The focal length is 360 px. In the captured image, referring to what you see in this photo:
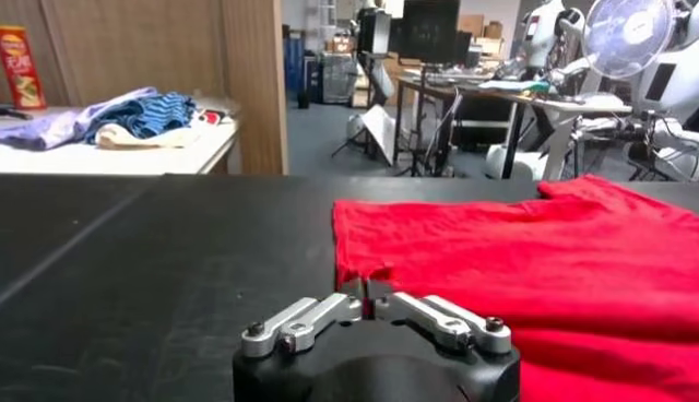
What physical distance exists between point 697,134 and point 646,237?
4.732 feet

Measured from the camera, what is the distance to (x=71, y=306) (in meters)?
0.28

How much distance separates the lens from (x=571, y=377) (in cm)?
23.2

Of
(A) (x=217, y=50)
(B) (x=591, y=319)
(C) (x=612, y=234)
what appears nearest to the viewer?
(B) (x=591, y=319)

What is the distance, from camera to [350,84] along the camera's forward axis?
574.9cm

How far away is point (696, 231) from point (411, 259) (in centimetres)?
37.5

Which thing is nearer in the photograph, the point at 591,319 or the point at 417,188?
the point at 591,319

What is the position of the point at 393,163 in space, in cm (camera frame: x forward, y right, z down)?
(317.5, 39.3, -38.2)

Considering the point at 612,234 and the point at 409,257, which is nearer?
the point at 409,257

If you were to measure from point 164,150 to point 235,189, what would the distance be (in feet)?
0.90

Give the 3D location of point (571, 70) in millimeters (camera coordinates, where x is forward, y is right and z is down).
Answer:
(2268, 1415, -865)

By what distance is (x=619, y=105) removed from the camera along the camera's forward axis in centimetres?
145.8

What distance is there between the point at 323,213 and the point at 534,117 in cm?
295.4

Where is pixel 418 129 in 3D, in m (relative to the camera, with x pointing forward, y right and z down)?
(2.208, 0.428, -0.474)

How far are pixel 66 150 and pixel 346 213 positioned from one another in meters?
0.58

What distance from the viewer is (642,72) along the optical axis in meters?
1.72

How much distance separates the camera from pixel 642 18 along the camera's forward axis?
135.6cm

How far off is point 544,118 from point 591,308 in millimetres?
2889

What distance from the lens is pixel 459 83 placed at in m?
2.35

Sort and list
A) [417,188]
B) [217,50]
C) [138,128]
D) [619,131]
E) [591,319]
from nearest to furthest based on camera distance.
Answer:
[591,319]
[417,188]
[138,128]
[217,50]
[619,131]

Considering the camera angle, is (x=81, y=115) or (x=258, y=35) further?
(x=258, y=35)

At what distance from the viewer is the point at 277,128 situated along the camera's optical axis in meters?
0.95

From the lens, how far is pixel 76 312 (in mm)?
274
